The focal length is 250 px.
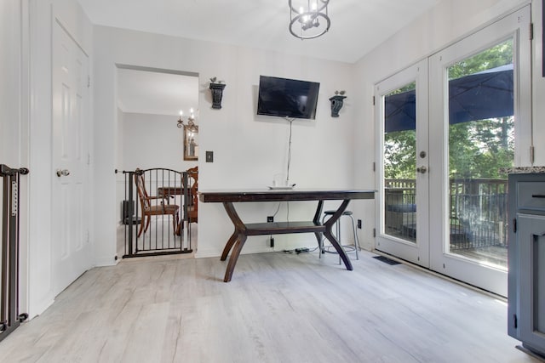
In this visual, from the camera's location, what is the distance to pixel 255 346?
51.3 inches

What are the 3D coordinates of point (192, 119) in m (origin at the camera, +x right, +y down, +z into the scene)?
(-1.60, -1.25, 5.09)

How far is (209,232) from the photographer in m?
2.88

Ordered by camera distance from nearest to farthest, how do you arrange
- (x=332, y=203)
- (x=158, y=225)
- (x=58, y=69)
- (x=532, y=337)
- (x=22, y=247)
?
(x=532, y=337) < (x=22, y=247) < (x=58, y=69) < (x=332, y=203) < (x=158, y=225)

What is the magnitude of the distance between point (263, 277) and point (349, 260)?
2.94ft

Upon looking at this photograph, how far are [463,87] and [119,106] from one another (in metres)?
5.65

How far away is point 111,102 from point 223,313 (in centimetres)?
232

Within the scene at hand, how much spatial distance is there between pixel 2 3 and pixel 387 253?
368 cm

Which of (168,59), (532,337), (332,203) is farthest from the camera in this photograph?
(332,203)

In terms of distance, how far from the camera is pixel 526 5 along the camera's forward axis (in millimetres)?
1666

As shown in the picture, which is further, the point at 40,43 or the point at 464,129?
the point at 464,129

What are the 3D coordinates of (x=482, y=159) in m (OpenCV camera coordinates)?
(1.64, -0.17, 1.98)

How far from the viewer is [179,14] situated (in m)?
2.42

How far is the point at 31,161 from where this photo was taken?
5.16 ft

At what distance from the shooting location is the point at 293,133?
126 inches

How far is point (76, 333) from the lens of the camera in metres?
1.41

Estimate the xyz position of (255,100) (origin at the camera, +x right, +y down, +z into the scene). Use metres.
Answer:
(-0.21, -0.97, 3.04)

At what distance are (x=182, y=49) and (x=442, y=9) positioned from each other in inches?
101

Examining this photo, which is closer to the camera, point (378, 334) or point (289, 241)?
point (378, 334)

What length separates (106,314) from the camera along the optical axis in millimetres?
1621

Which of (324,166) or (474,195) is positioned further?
(324,166)

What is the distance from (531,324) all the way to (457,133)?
58.9 inches

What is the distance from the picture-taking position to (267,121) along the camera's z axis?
3.10 meters
